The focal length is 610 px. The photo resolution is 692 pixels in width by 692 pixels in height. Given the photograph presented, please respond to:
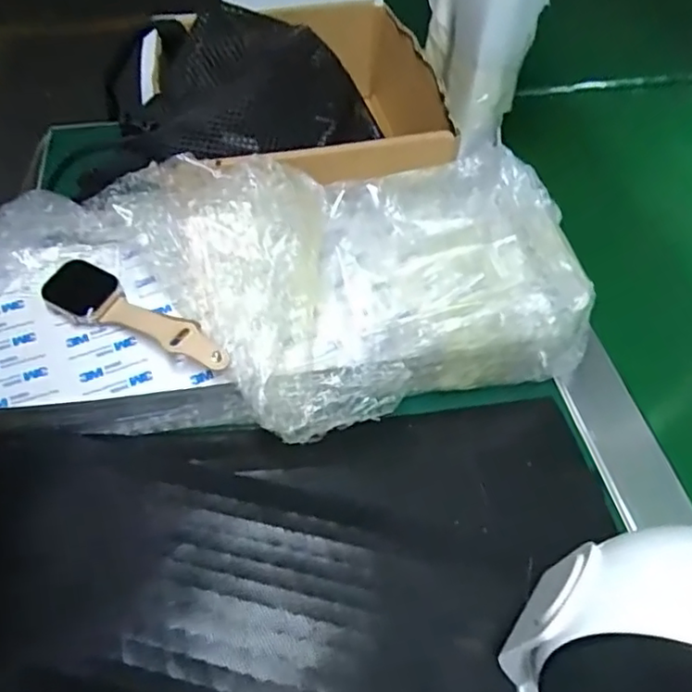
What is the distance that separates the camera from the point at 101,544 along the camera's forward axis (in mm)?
347

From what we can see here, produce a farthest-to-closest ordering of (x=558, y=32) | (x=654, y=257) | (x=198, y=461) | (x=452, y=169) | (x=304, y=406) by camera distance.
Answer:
1. (x=558, y=32)
2. (x=654, y=257)
3. (x=452, y=169)
4. (x=198, y=461)
5. (x=304, y=406)

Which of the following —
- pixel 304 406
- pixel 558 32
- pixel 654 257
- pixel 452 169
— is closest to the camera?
pixel 304 406

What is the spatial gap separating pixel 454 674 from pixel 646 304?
0.739 m

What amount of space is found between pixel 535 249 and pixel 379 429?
0.139 metres

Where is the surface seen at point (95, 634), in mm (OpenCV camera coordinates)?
(-140, 161, 334)

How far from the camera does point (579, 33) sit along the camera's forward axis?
1.440m

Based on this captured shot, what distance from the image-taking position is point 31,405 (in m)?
0.321

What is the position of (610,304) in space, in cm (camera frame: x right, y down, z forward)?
(38.9, -6.2, 93.2)

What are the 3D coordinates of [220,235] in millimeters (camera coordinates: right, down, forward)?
(-74, -65, 360)

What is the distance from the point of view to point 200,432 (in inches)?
14.04

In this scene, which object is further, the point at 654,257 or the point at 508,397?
the point at 654,257

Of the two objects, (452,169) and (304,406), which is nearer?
(304,406)

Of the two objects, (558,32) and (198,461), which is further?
(558,32)

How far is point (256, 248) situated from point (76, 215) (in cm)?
12.3

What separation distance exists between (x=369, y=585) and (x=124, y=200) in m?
0.273

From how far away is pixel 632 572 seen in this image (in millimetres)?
220

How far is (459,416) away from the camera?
37.3cm

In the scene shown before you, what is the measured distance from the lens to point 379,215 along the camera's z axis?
0.390 m

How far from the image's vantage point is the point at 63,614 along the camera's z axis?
333 millimetres

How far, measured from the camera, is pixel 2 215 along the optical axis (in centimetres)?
38.2

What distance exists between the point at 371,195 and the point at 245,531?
0.720 ft

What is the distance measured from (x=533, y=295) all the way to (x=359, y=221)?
0.119m
